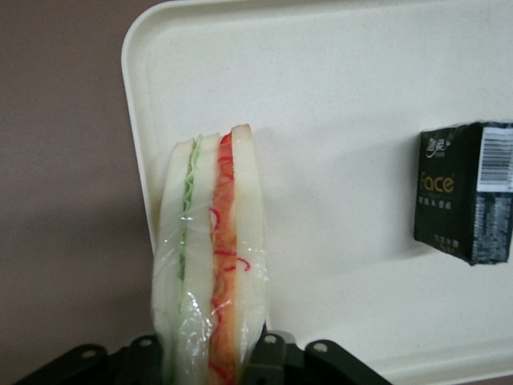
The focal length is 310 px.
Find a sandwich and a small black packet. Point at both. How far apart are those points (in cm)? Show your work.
Sandwich: pixel (210, 265), depth ≈ 11.8 cm
Small black packet: pixel (466, 193), depth ≈ 16.3 cm
Difference across the image ≈ 13.1 cm
Depth difference = 16.3 − 11.8 = 4.5 cm
Total distance = √(difference across the image² + depth difference²) = √(13.1² + 4.5²) = 13.9 cm
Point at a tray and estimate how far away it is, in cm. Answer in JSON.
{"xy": [361, 121], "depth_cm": 20.7}
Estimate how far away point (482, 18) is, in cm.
20.8
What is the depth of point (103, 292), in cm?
20.6
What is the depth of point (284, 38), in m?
0.199
